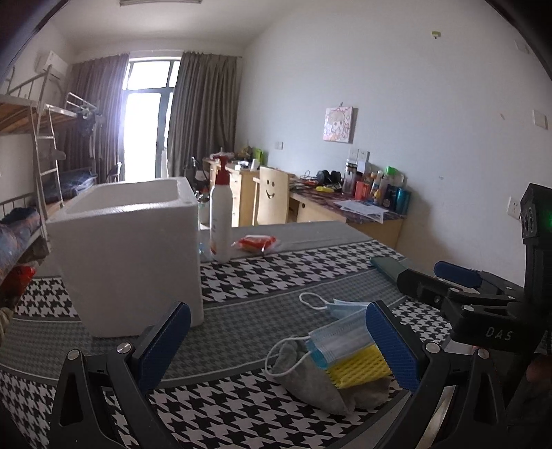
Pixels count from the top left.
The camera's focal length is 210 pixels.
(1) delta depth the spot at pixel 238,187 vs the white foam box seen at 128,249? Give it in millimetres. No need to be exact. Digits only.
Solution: 1767
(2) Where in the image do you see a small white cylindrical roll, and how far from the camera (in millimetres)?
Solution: Can't see any small white cylindrical roll
